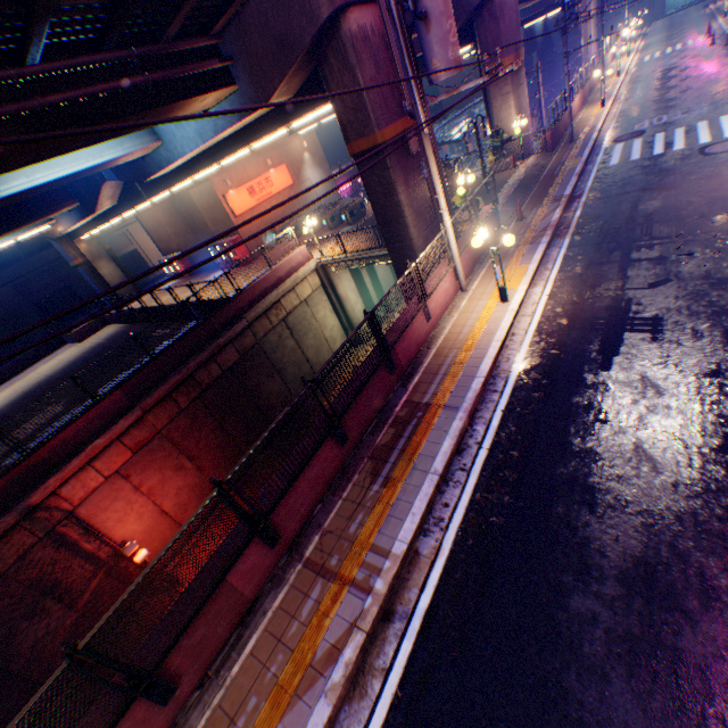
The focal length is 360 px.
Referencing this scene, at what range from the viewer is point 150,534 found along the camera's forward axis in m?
14.9

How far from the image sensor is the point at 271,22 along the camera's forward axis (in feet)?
32.3

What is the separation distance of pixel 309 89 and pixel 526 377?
1142cm

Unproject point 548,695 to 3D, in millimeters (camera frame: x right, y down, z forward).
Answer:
(2132, 3825, 4199)

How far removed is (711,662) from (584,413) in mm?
3791

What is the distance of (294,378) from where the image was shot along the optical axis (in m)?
20.5

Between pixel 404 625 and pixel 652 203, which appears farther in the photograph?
pixel 652 203

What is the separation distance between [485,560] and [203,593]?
14.2 feet

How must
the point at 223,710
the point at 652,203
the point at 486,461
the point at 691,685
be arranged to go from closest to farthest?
the point at 691,685 < the point at 223,710 < the point at 486,461 < the point at 652,203

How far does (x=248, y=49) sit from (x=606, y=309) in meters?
12.3

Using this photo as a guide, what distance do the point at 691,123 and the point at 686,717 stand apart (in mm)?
22745

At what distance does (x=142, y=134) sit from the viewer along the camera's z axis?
1438 centimetres

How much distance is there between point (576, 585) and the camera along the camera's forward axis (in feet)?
16.1

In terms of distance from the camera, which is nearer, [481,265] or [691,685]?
[691,685]

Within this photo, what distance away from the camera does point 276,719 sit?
4809 mm

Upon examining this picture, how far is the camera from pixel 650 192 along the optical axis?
12891mm

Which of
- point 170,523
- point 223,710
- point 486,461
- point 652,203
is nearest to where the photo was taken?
point 223,710

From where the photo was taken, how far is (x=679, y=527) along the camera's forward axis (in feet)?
16.3

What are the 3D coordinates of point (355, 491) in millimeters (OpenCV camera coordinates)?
(-170, 2549, 7250)

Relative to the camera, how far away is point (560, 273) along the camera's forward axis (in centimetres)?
1102

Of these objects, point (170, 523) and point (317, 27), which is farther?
point (170, 523)

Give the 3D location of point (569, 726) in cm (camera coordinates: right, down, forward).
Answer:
(223, 394, 396)

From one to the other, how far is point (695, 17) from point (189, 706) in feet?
237
